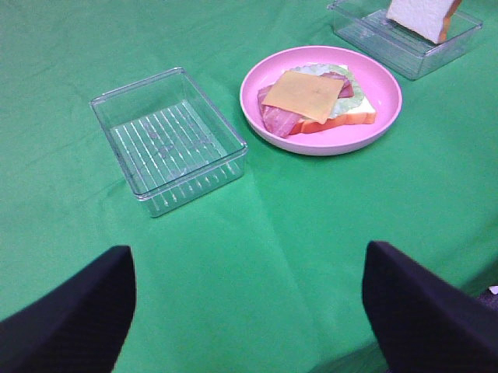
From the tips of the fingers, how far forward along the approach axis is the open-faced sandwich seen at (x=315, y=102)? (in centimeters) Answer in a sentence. The approach-axis offset between the TCP and the open-faced sandwich seen at (x=315, y=102) is 39.4 cm.
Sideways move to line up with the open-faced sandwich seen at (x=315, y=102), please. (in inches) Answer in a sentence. The left-right offset of the open-faced sandwich seen at (x=315, y=102) with respect to the end effector is 3.7 in right.
